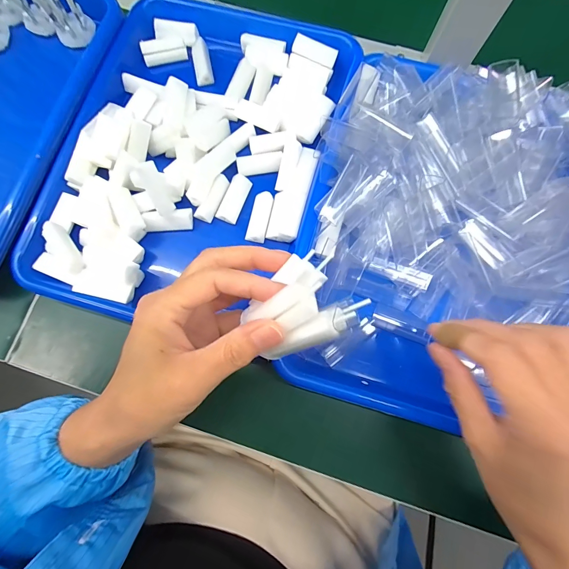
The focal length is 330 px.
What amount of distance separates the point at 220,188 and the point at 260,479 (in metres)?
0.301

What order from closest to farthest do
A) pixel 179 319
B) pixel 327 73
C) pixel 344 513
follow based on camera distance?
pixel 179 319, pixel 327 73, pixel 344 513

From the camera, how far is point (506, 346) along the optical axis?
0.613ft

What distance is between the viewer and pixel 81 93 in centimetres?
30.3

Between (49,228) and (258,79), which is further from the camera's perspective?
(258,79)

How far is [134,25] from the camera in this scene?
33.1 cm

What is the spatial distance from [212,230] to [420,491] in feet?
0.942

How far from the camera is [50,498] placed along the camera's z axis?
0.194 meters

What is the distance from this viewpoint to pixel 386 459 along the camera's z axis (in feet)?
0.947

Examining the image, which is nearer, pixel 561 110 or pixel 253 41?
pixel 561 110

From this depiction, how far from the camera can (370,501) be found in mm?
406

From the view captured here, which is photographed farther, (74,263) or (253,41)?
(253,41)

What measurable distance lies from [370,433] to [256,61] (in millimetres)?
381

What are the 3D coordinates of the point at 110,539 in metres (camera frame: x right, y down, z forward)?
(-0.102, 0.148, 0.190)

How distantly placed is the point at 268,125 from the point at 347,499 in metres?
0.430

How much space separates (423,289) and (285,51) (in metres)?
0.275

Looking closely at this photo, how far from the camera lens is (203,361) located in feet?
0.595

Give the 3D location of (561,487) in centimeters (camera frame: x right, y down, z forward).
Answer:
(13.8, 10.1, 16.8)

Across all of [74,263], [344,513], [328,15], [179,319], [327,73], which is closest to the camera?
[179,319]

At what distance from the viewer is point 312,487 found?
0.383 meters

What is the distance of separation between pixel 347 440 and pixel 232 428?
0.343 feet

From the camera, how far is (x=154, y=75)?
35.1 centimetres

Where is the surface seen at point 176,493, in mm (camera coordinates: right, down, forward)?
(-102, 197, 309)
